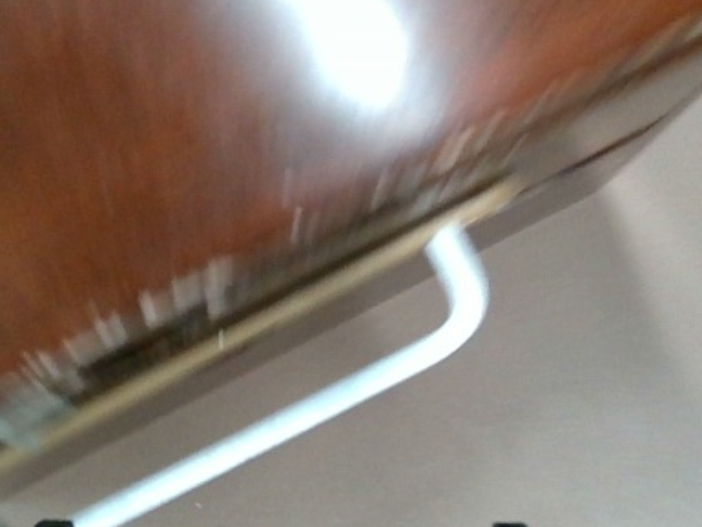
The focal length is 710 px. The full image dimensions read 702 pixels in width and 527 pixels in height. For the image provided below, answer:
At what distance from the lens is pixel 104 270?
144mm

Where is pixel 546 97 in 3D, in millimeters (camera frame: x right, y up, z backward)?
(38, 32, -140)

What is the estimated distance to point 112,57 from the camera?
0.492 feet

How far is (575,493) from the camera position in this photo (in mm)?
328

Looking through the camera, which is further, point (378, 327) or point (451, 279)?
point (378, 327)

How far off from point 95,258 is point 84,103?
3.3 centimetres

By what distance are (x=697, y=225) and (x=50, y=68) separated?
0.30 metres

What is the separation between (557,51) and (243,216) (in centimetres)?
6.9

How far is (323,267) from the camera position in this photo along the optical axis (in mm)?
171

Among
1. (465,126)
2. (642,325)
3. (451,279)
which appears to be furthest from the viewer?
(642,325)

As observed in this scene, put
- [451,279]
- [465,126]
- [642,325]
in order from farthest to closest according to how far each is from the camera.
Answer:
[642,325] → [451,279] → [465,126]

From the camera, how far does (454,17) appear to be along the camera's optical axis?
0.14 m

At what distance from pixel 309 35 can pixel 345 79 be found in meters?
0.01

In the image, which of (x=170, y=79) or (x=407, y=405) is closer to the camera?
(x=170, y=79)

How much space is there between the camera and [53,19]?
0.15 metres

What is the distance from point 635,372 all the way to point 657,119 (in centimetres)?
15.7

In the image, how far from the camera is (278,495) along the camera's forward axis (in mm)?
342

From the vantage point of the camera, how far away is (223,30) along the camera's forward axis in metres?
0.15

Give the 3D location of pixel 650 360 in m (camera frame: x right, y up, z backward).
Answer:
(0.140, -0.046, -0.334)

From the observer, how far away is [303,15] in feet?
0.48

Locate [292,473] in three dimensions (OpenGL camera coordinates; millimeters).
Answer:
(-29, -103, -343)

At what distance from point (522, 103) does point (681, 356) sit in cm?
23.9

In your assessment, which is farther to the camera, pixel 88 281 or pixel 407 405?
pixel 407 405
